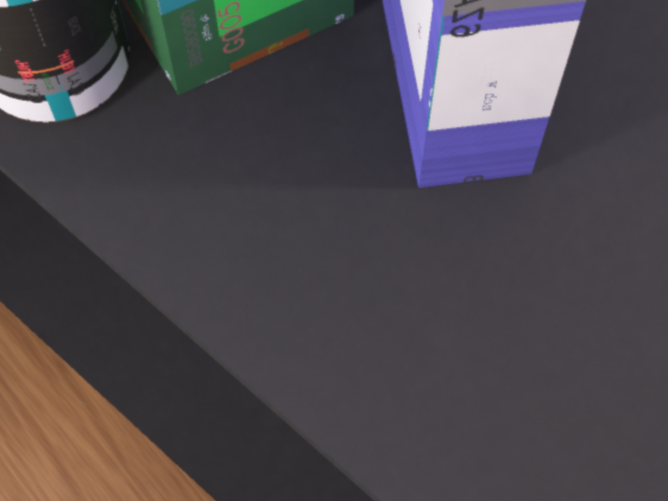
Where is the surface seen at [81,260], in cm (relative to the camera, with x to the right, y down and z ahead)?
(-15.4, 0.6, 73.5)

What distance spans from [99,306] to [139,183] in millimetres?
328

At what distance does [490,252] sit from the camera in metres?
0.396

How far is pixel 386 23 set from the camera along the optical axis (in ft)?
1.425

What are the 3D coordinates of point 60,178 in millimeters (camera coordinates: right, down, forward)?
(-93, -24, 408)

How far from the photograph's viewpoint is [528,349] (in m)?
0.382

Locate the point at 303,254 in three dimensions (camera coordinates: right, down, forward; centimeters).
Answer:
(-1.0, 0.1, 39.6)

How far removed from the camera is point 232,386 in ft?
2.297

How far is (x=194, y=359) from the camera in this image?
708mm

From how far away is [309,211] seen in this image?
0.403 metres

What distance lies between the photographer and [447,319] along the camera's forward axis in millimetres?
386

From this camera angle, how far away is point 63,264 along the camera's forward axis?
2.407ft

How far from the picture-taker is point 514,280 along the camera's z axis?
0.392m
